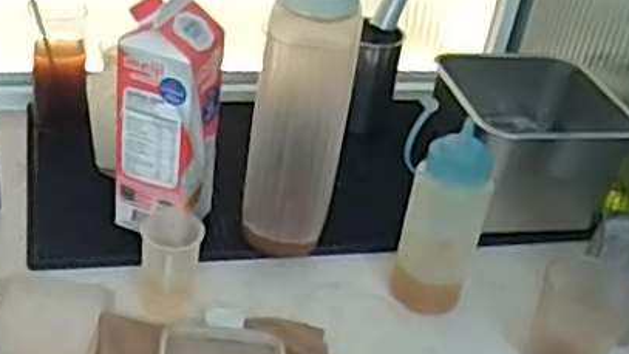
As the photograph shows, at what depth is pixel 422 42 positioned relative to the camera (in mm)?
1219

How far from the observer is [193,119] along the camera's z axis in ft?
2.495

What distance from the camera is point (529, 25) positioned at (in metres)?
1.086

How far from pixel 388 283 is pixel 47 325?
0.318 m

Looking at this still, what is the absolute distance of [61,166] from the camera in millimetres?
933

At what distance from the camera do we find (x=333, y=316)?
31.18 inches

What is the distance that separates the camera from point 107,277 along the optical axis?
772mm

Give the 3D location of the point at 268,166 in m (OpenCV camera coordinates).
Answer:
(-0.042, -0.010, 0.789)

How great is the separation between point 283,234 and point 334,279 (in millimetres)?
69

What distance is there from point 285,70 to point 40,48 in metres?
0.334

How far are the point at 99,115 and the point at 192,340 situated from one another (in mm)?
287

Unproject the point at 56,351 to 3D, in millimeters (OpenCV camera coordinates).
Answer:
(-213, 144, 716)

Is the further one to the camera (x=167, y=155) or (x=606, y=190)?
(x=606, y=190)

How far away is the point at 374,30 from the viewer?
3.362 feet

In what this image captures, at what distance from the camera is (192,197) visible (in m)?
0.819

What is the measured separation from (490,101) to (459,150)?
0.997 ft

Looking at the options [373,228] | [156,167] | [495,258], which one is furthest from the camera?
[373,228]

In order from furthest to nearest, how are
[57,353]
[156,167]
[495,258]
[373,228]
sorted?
[373,228] → [495,258] → [156,167] → [57,353]

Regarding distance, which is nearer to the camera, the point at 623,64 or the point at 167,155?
the point at 167,155

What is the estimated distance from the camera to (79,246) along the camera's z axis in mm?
813

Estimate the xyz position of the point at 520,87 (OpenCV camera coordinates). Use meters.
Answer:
(0.231, -0.101, 1.010)

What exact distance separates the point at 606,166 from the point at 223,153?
40.3 cm
